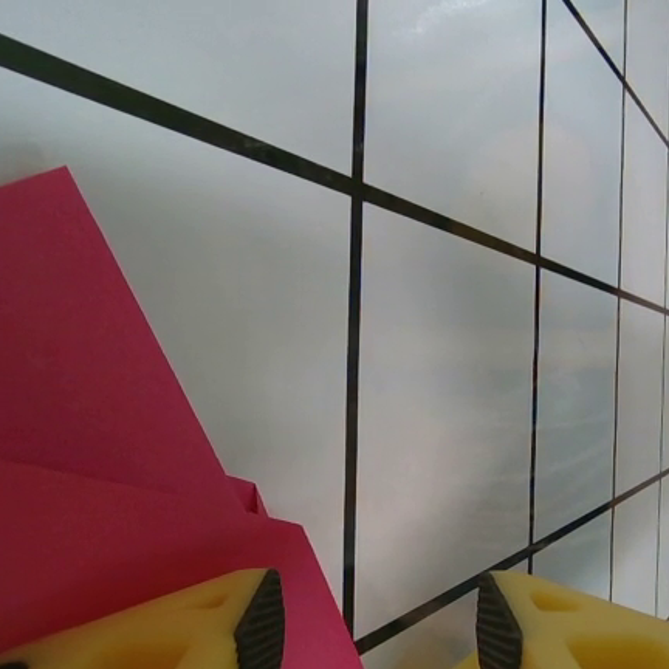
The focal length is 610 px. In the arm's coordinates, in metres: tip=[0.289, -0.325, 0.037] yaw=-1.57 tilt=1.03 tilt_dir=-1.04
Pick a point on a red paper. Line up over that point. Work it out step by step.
Red paper: pixel (22, 355)
Spot straight below the gripper: (285, 573)
Offset right in the picture ≈ -0.041 m
Offset up in the picture ≈ 0.037 m
Picture right, in the arm's axes = (cos(yaw), sin(yaw)) = (cos(-1.57), sin(-1.57)) = (0.001, -1.000)
Picture up, in the arm's axes = (-sin(yaw), cos(yaw)) = (1.000, 0.001)
Move = offset right * picture right + offset up * picture up = -0.041 * (0.001, -1.000) + 0.037 * (1.000, 0.001) = (0.037, 0.041) m
Target = tip + move = (0.289, -0.325) + (0.037, 0.041) = (0.326, -0.284) m
Distance to move = sqrt(0.037^2 + 0.041^2) = 0.055 m
Already lined up (within 0.02 m)? 0.055 >= 0.02, so no
